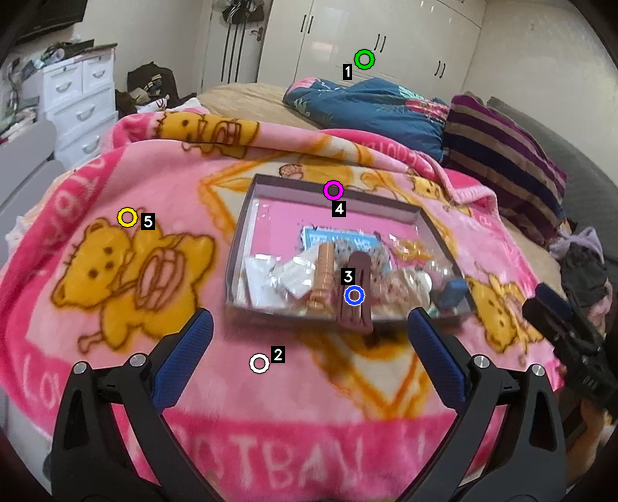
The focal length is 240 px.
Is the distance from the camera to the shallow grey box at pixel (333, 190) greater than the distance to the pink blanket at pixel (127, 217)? yep
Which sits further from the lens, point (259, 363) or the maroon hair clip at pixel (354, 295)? the maroon hair clip at pixel (354, 295)
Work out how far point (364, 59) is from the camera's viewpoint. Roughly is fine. approximately 1940 mm
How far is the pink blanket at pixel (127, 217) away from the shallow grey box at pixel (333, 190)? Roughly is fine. approximately 321 mm
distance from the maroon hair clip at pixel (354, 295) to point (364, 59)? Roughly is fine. approximately 2738 mm
